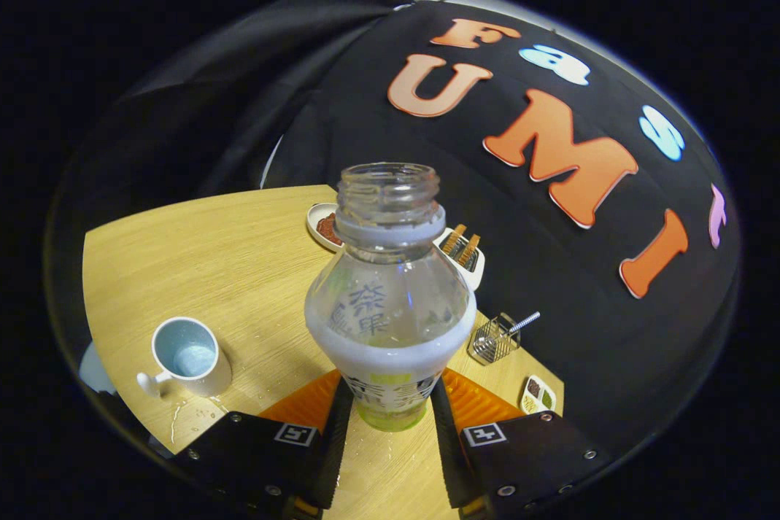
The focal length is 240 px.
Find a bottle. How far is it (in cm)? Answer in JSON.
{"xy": [389, 292], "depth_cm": 7.3}
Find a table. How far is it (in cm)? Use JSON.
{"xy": [227, 247], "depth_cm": 38.9}
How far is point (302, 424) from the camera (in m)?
0.08
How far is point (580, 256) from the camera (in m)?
0.46
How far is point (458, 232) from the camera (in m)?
0.44
